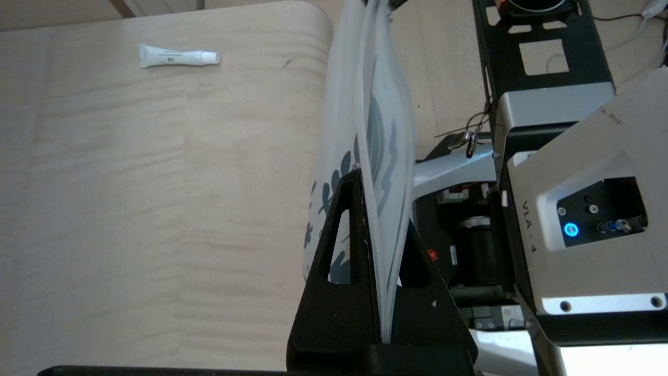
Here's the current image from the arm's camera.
**Question:** Using depth, how far is the point at (x=437, y=189) from the point at (x=79, y=153)?
**Answer:** approx. 67.2 cm

**Question:** When you look at this picture and think about how far things are from the camera, which would you say is nearer, the point at (x=492, y=54) or the point at (x=144, y=39)?
**Answer:** the point at (x=144, y=39)

**Question:** Is it the case that the point at (x=437, y=189) is closer to the camera than the point at (x=79, y=153)? Return a boolean.
**Answer:** false

**Question:** What depth would a depth sensor at the camera report for the point at (x=248, y=258)?
**Answer:** approx. 24.8 cm

**Question:** Estimate the distance that separates the point at (x=16, y=98) and the point at (x=248, y=258).
**Answer:** approx. 24.5 cm

**Question:** Guess how far the point at (x=254, y=229) is from the lens.
**Answer:** approx. 25.4 cm

